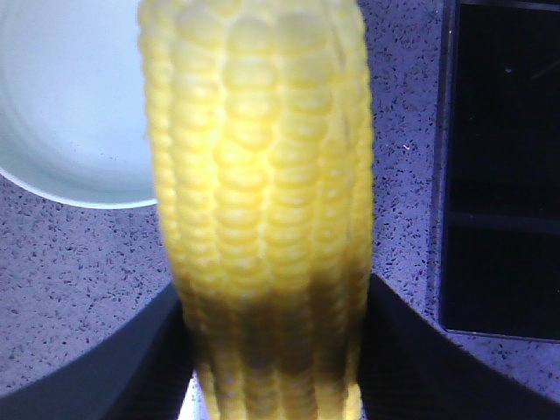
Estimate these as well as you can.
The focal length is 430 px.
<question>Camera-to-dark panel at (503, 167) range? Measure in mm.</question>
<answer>240 mm</answer>
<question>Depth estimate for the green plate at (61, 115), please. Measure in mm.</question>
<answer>250 mm</answer>
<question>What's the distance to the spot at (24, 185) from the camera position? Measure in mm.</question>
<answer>221 mm</answer>
